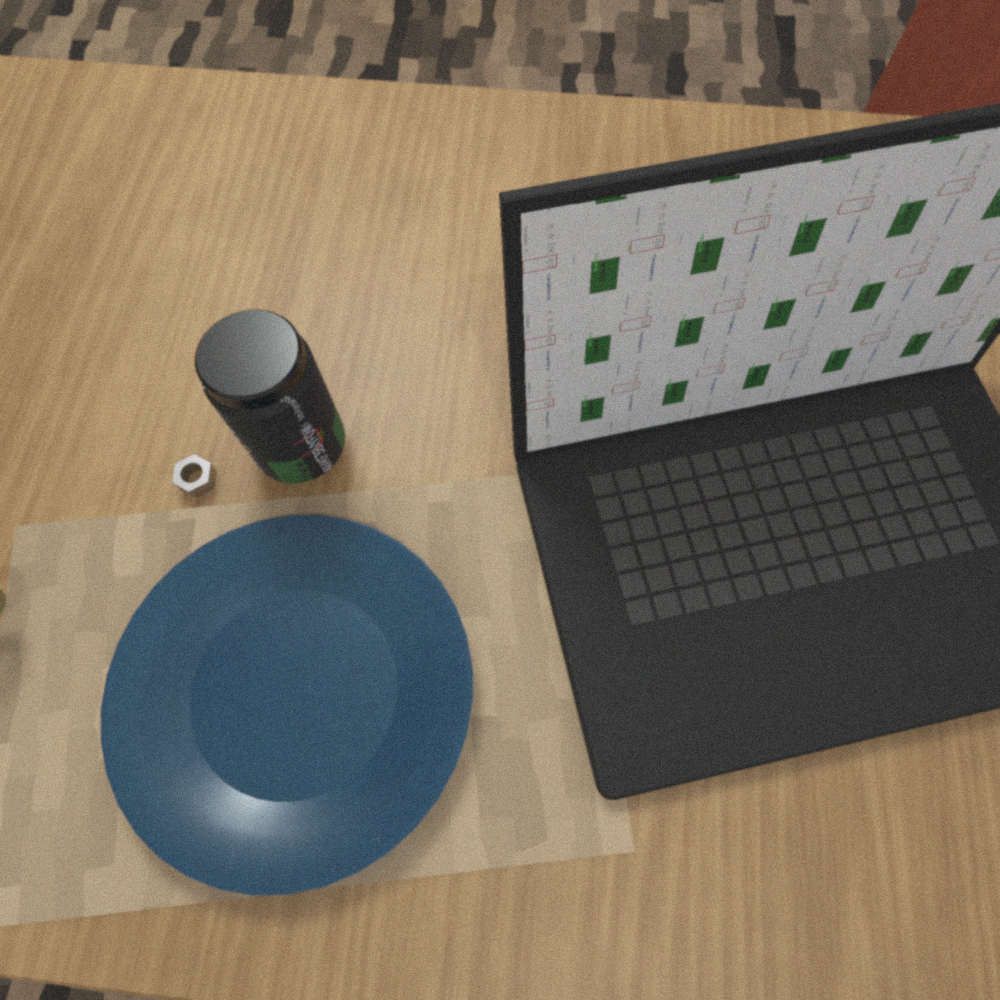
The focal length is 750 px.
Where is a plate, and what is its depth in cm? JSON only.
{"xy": [286, 705], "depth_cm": 49.2}
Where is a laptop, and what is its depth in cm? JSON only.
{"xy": [764, 442], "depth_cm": 55.2}
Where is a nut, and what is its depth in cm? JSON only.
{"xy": [188, 469], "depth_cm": 55.6}
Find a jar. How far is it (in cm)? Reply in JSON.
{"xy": [271, 394], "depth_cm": 44.8}
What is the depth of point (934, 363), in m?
0.557
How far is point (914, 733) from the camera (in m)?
0.486
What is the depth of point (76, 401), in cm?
58.7
